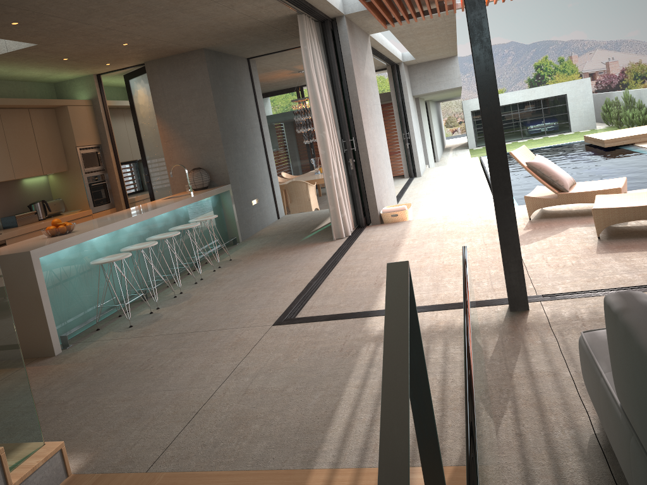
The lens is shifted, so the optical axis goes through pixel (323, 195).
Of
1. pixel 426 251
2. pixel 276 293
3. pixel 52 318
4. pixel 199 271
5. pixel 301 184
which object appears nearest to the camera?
pixel 52 318

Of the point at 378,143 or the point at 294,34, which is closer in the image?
the point at 294,34

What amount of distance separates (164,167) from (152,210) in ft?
9.33

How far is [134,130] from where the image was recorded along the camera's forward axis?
10.2m

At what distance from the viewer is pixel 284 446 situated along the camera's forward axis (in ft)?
8.65

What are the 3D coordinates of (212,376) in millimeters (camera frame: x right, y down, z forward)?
(-716, 1170, 3607)

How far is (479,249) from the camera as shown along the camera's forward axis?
5.66 metres

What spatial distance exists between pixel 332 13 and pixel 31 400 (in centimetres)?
608

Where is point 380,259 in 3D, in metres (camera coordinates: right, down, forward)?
(0.61, 0.68, 5.98)

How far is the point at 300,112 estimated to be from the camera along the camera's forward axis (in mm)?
13482

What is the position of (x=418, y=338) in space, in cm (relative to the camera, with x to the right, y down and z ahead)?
(30, 45, 177)

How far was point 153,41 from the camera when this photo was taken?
23.5 feet

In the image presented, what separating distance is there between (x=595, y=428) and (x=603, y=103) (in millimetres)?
34124

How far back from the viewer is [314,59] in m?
7.33

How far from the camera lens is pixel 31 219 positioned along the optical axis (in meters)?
7.76

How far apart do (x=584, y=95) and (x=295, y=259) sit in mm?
28475

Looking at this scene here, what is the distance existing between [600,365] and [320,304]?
2887 mm

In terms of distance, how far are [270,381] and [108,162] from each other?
6560 mm

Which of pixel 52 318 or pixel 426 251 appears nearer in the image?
pixel 52 318

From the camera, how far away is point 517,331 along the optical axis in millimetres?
3454

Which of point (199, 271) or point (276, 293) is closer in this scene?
point (276, 293)

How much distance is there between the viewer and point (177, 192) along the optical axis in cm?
871

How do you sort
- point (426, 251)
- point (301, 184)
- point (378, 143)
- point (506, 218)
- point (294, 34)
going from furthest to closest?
point (301, 184), point (378, 143), point (294, 34), point (426, 251), point (506, 218)
